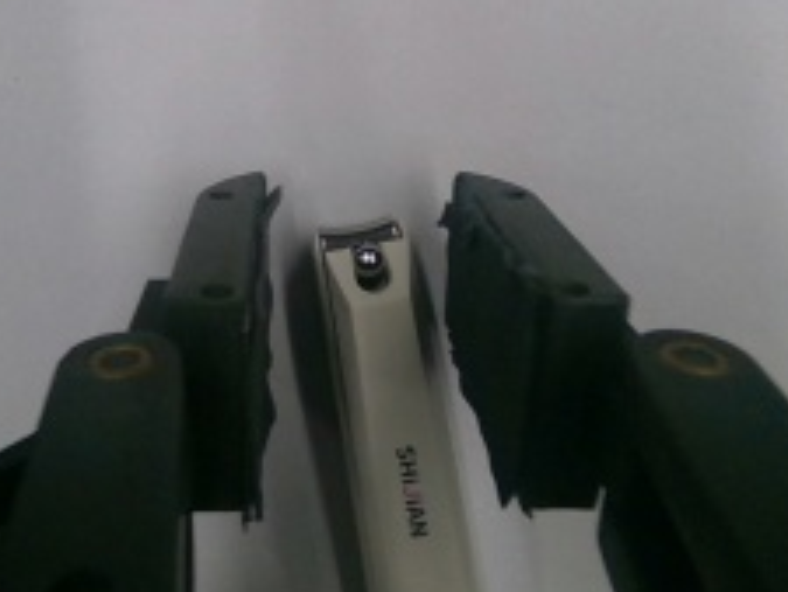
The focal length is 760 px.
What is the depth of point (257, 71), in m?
0.115
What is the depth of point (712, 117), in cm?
11.4
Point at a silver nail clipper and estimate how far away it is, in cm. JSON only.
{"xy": [390, 415], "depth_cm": 9.4}
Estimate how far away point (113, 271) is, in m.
0.111
